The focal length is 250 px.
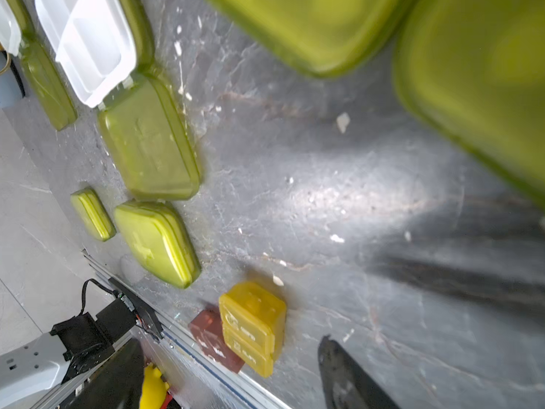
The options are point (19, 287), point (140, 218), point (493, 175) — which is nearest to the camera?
point (493, 175)

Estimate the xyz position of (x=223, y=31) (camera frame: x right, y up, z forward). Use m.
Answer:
(-0.021, 0.068, 0.103)

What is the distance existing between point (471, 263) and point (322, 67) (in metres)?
0.079

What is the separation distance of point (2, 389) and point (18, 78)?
374 mm

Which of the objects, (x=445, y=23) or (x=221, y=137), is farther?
(x=221, y=137)

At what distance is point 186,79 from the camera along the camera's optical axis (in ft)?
0.416

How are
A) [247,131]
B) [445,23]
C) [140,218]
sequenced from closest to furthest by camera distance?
[445,23] < [247,131] < [140,218]

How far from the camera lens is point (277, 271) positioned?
156 mm

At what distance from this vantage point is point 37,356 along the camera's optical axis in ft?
1.032

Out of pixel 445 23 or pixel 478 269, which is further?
pixel 478 269

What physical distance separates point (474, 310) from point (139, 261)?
254 mm

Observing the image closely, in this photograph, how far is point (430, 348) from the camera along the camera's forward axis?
0.392ft

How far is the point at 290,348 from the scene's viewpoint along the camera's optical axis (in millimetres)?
187

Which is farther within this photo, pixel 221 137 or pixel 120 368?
pixel 221 137

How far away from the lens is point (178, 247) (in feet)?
0.626

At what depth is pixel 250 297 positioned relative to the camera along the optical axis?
0.530 ft

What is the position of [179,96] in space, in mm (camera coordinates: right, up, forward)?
(-53, 57, 135)

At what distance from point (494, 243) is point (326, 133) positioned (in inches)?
2.40

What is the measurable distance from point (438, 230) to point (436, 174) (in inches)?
0.77

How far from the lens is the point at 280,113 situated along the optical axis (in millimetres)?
105

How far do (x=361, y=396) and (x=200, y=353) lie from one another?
0.346 m

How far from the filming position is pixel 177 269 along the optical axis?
0.197 meters

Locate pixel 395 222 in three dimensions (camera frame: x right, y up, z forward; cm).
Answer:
(4.5, -0.6, 10.0)
